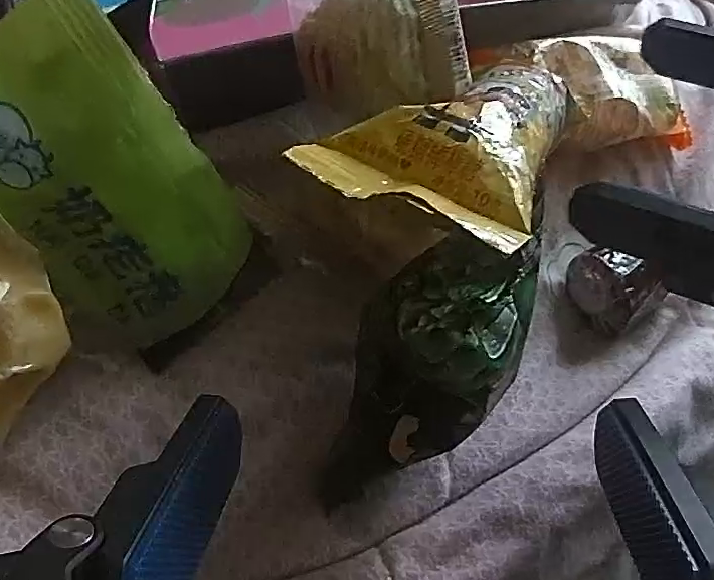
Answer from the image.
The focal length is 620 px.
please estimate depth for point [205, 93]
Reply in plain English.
143 millimetres, roughly.
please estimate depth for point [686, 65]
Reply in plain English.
148 millimetres, roughly.
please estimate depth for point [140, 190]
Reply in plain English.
113 millimetres, roughly.
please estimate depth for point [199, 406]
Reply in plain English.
111 millimetres, roughly.
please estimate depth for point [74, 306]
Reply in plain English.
118 millimetres, roughly.
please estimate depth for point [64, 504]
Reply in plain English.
112 millimetres, roughly.
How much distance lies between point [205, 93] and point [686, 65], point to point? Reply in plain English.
Looks like 130 millimetres.
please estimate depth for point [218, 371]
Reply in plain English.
About 141 millimetres from the camera.
